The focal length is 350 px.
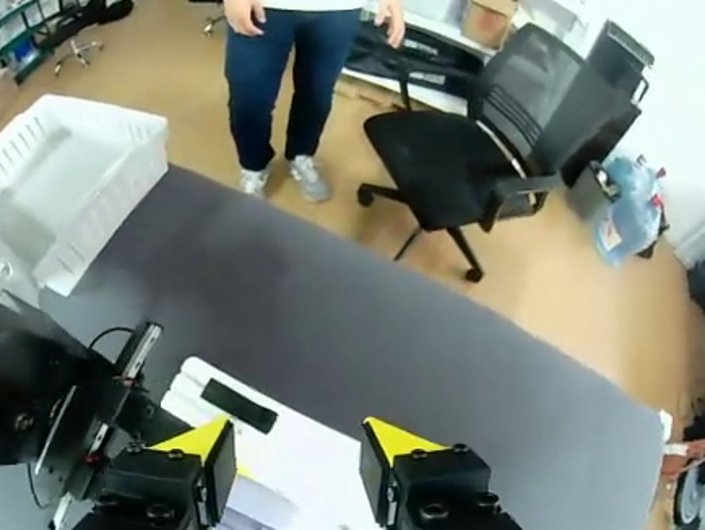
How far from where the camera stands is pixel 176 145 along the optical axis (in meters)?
1.44

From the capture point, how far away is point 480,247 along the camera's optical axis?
1368 millimetres

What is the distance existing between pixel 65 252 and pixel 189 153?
1.34m

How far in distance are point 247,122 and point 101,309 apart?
0.90 m

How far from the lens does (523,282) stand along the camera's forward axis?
4.370 ft

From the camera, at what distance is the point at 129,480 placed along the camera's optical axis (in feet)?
0.19

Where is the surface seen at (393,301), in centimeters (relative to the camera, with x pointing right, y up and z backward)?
(4.3, -3.7, -35.4)

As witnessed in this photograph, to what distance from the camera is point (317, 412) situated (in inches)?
11.30

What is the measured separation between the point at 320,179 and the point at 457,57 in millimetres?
1079

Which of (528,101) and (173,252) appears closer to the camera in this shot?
(173,252)

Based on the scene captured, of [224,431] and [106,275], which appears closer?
[224,431]

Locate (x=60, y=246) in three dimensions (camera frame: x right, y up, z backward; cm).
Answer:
(-29.0, 2.8, -25.6)

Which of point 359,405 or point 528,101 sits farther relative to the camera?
point 528,101

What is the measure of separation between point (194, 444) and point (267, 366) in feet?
0.74

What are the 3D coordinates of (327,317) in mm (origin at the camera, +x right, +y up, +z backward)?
(-24, -52, -334)

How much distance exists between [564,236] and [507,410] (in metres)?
1.54

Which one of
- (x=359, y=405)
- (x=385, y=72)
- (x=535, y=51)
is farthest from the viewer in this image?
(x=385, y=72)

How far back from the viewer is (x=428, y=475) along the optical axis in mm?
68

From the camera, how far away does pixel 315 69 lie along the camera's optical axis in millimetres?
945

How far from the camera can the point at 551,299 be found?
51.93 inches

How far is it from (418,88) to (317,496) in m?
1.85

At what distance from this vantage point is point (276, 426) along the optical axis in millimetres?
269

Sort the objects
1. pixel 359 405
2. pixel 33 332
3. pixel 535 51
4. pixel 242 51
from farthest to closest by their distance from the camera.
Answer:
pixel 535 51
pixel 242 51
pixel 359 405
pixel 33 332
